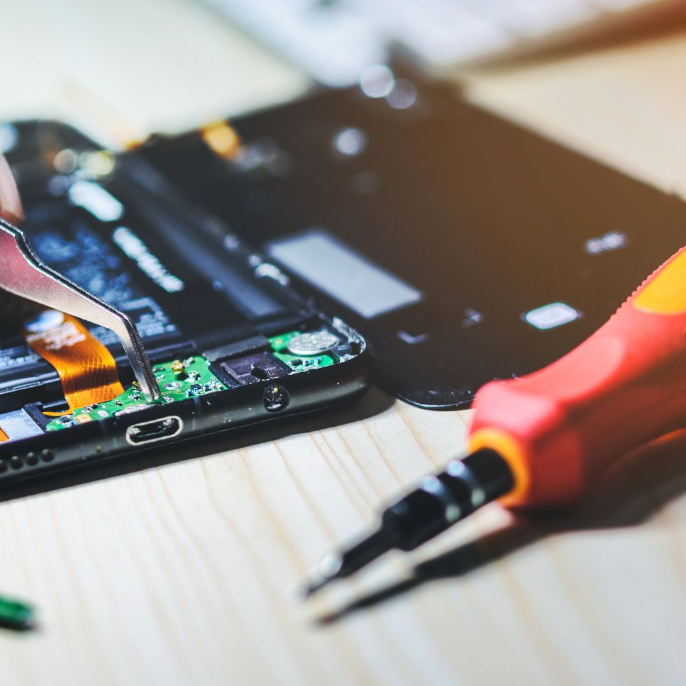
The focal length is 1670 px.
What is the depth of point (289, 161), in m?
0.35
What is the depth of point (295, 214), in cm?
32.5
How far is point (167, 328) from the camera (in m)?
0.26
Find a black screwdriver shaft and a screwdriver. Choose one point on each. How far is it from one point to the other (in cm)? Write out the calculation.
Black screwdriver shaft: at (422, 513), depth: about 21.6 cm
Screwdriver: at (659, 364), depth: about 22.9 cm
Gap across the image: about 3.8 cm
Depth gap = 22.9 - 21.6 = 1.3 cm
Distance = sqrt(gap across the image^2 + depth gap^2) = sqrt(3.8^2 + 1.3^2) = 4.0 cm
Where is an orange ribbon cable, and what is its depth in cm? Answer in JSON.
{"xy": [75, 359], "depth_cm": 25.3}
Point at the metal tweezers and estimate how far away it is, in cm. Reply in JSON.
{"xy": [39, 280], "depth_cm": 25.3}
